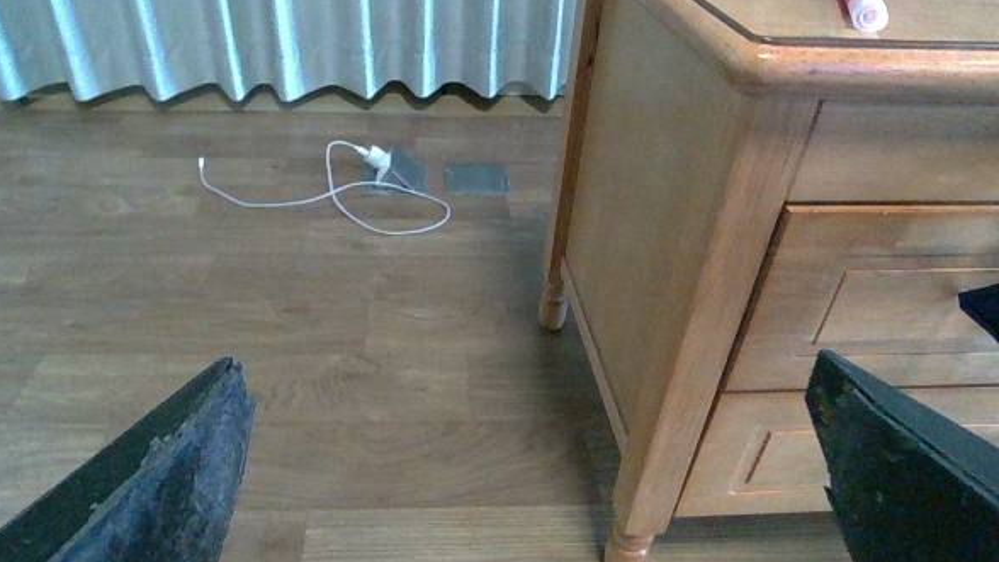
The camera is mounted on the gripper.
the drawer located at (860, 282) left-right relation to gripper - right
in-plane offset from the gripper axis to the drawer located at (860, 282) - right: 24.6 centimetres, down: 16.0 centimetres
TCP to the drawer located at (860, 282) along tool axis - 27.6 centimetres
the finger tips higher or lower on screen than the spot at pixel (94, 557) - higher
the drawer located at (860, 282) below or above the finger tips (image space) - above
